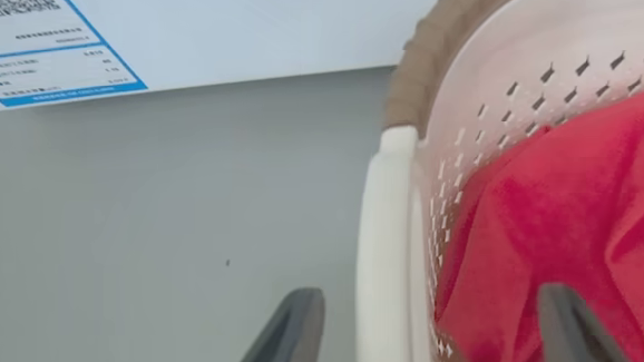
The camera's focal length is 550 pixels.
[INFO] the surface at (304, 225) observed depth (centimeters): 27.8
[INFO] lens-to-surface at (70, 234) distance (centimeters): 29.6
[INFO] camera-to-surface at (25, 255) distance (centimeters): 29.6
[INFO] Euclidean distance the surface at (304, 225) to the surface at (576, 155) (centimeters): 14.6
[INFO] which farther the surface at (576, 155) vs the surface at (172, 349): surface at (172, 349)
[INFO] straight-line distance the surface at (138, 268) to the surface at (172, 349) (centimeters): 4.4
